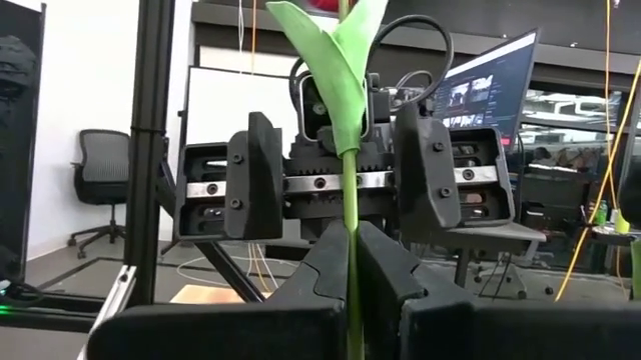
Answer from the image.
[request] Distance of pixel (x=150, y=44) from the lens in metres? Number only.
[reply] 0.42
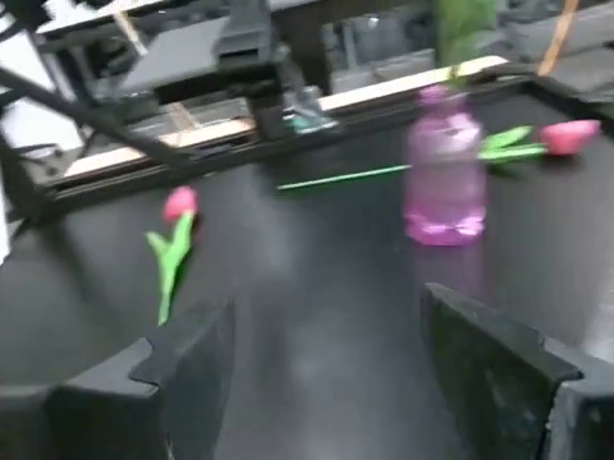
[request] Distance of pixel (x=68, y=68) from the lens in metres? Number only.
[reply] 3.18
